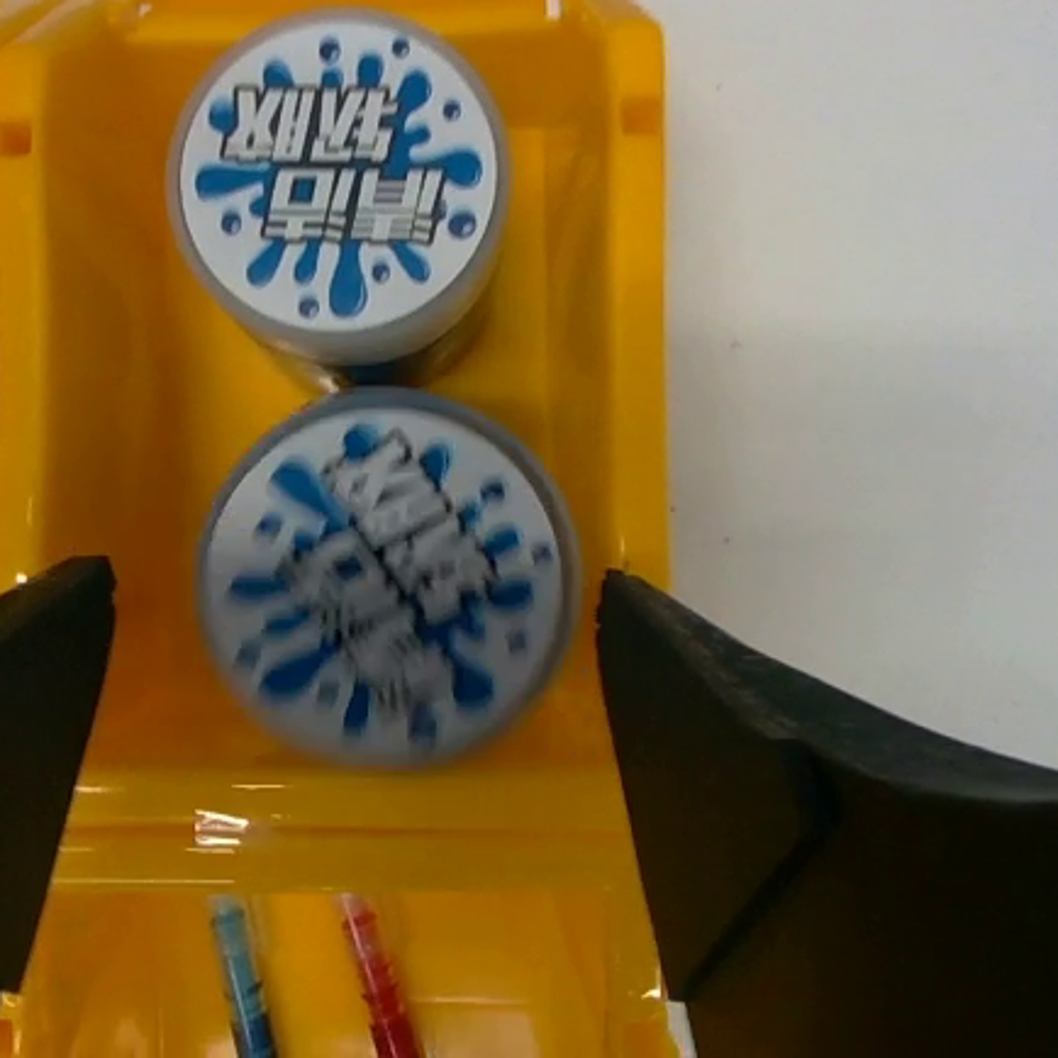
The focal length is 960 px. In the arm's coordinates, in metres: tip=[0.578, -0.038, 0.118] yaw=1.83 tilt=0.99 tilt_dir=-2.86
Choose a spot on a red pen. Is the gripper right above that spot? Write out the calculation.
Red pen: at (379, 995)
Spot straight below the gripper: (355, 588)
Offset right in the image ~ 0.002 m
Offset up in the image ~ -0.098 m
Image right, in the arm's axes = (cos(yaw), sin(yaw)) = (cos(1.83), sin(1.83)) = (-0.256, 0.967)
Image up, in the arm's axes = (-sin(yaw), cos(yaw)) = (-0.967, -0.256)
Move = offset right * image right + offset up * image up = 0.002 * (-0.256, 0.967) + (-0.098) * (-0.967, -0.256) = (0.094, 0.027) m
Goal = tip + move = (0.578, -0.038) + (0.094, 0.027) = (0.672, -0.011) m
Length of the move = sqrt(0.094**2 + 0.027**2) = 0.098 m
Lined up (within 0.02 m)? 0.098 >= 0.02, so no
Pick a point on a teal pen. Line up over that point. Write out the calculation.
Teal pen: at (227, 912)
Spot straight below the gripper: (355, 588)
Offset right in the image ~ -0.035 m
Offset up in the image ~ -0.080 m
Image right, in the arm's axes = (cos(yaw), sin(yaw)) = (cos(1.83), sin(1.83)) = (-0.256, 0.967)
Image up, in the arm's axes = (-sin(yaw), cos(yaw)) = (-0.967, -0.256)
Move = offset right * image right + offset up * image up = -0.035 * (-0.256, 0.967) + (-0.080) * (-0.967, -0.256) = (0.086, -0.013) m
Goal = tip + move = (0.578, -0.038) + (0.086, -0.013) = (0.664, -0.051) m
Length of the move = sqrt(0.086**2 + (-0.013)**2) = 0.087 m
Lined up to begin with (within 0.02 m)? 0.087 >= 0.02, so no
